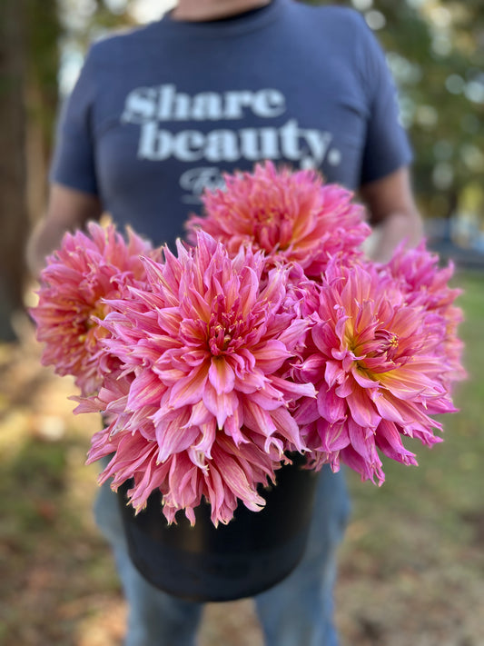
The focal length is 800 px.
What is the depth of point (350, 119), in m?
1.412
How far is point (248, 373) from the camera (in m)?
0.846
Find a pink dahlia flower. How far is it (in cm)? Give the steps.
Pixel: (202, 379)
Endpoints: (191, 521), (221, 245)
Size in the image = √((221 − 191)² + (521 − 245)²) = 278 px
True size ≈ 29.7 cm
Depth = focal length × true size ÷ size in the image = 800 × 29.7 ÷ 278 = 85.5 cm
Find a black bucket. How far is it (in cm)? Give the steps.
Pixel: (223, 545)
Endpoints: (133, 561), (309, 521)
Size in the image = √((309 − 133)² + (561 − 521)²) = 180 px
True size ≈ 23.3 cm
Depth = focal length × true size ÷ size in the image = 800 × 23.3 ÷ 180 = 103.6 cm
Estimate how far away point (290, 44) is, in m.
1.435
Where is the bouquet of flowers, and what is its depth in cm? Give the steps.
Pixel: (250, 344)
Endpoints: (43, 355), (453, 333)
Size in the image = √((453 − 43)² + (355 − 333)²) = 411 px
True size ≈ 45.2 cm
Depth = focal length × true size ÷ size in the image = 800 × 45.2 ÷ 411 = 88.0 cm
